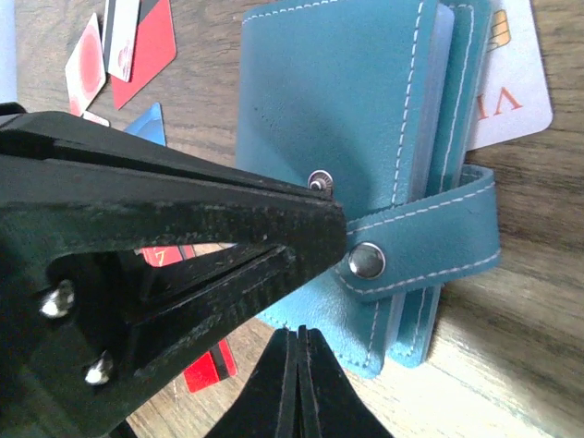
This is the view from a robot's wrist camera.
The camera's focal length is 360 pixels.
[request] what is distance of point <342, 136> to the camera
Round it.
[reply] I'd say 4 in.
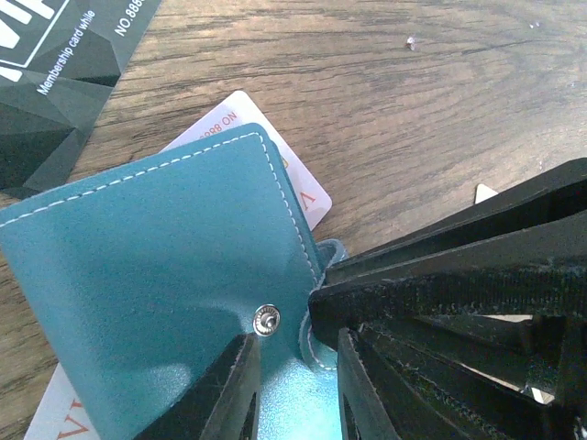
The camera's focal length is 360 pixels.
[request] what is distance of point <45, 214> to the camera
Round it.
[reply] I'd say 3 in.
